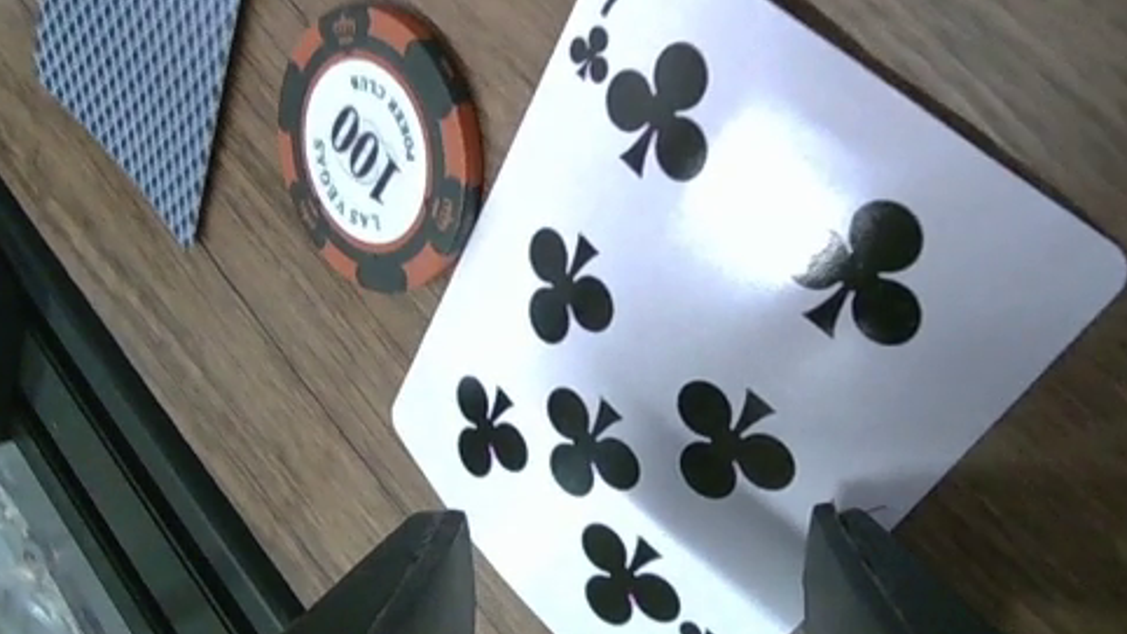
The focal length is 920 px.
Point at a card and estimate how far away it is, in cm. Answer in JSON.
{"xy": [751, 293], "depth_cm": 9.6}
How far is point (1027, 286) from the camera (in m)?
0.079
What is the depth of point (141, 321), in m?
0.183
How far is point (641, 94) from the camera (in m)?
0.099
